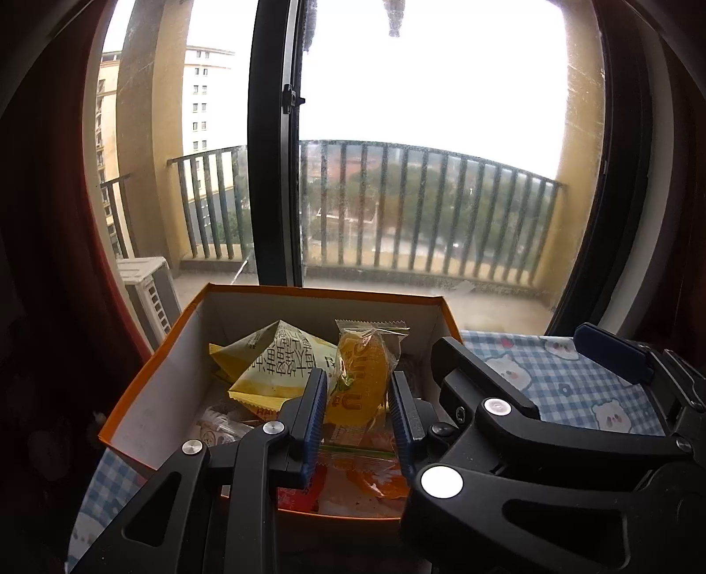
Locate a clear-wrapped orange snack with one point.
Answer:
[362,380]

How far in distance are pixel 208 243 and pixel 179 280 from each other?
1.396 feet

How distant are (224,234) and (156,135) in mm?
1095

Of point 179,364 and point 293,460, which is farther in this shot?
point 179,364

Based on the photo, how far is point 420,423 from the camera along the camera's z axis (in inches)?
3.10

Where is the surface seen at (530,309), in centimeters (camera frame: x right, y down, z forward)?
(48.8, 0.4, 65.1)

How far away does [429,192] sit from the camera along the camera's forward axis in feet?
1.689

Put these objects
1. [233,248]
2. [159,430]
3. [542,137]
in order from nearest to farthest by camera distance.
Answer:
1. [159,430]
2. [542,137]
3. [233,248]

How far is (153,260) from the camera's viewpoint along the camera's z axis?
1.204 m

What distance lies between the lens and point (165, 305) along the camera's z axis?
1.234 m

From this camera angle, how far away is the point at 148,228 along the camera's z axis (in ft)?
5.645

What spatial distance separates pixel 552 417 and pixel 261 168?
2.043 feet

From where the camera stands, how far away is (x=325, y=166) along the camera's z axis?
49.6 cm

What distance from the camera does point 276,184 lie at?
0.448 meters

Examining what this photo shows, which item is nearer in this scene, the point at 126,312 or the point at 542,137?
the point at 542,137

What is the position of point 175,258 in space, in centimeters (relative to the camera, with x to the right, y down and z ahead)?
(-159.0, -43.2, 198.0)

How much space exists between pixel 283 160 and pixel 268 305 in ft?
0.974

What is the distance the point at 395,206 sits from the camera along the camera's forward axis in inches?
21.27

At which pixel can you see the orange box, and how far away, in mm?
(150, 362), 189 mm
